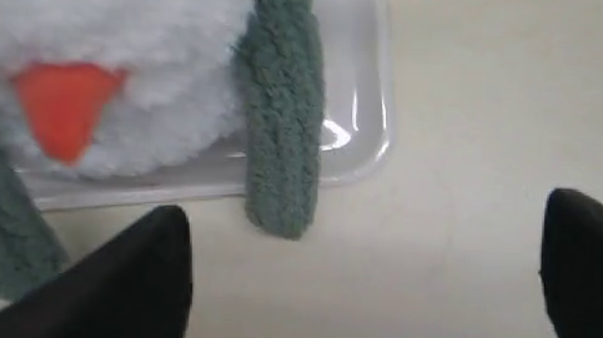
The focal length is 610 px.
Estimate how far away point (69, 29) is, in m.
0.16
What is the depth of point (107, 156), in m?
0.25
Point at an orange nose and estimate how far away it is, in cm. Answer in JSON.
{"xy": [63, 99], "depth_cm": 16.4}
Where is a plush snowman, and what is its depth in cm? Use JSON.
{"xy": [130, 26], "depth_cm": 16.9}
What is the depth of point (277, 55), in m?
0.23
